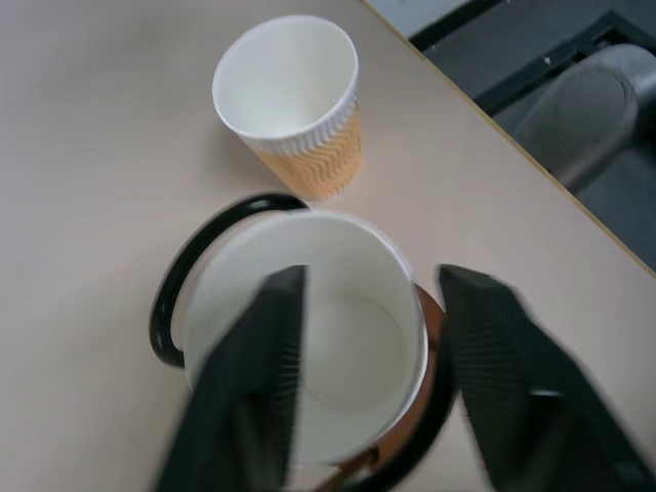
How far back from the lens is the loose cup at pixel (x=292, y=97)?
(A) 126mm
(B) 232mm
B
For this image, determine the depth of point (x=509, y=214).
(A) 443mm
(B) 1639mm
(C) 852mm
(D) 230mm
D
Give the depth of point (x=268, y=239) relative to the camera.
(A) 254mm
(B) 142mm
(C) 813mm
(D) 454mm
B
Between the loose cup at pixel (x=292, y=97) and point (x=382, y=68), what's the distance?
(A) 34mm
(B) 84mm
(C) 54mm
B
the depth at point (x=357, y=331)?
(A) 186mm
(B) 88mm
A
Find the distance between point (x=382, y=68) and the camera.
(A) 278mm
(B) 610mm
(C) 127mm
(D) 1339mm
A
What's the depth to point (x=391, y=120)?
(A) 265mm
(B) 128mm
A
